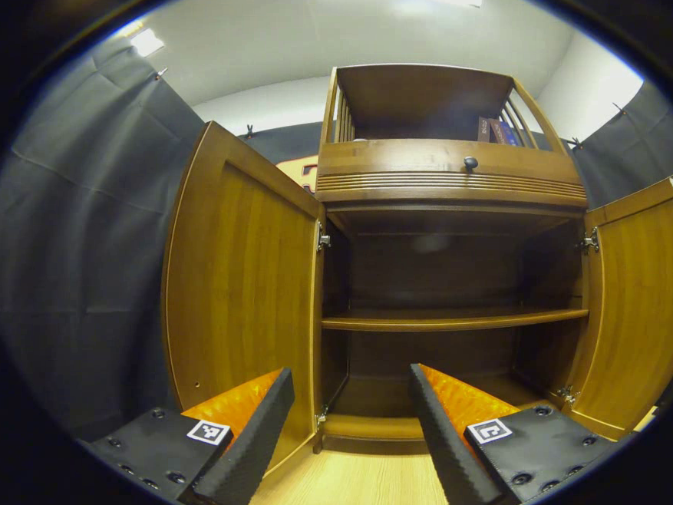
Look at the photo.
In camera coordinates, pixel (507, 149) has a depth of two hundred eighty-four millimetres.
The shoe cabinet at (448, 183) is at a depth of three hundred thirteen millimetres.
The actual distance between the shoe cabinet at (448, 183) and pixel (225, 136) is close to two hundred ninety-one millimetres.
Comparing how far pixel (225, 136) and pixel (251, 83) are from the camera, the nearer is pixel (225, 136).
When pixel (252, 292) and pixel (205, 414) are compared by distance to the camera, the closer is pixel (205, 414).
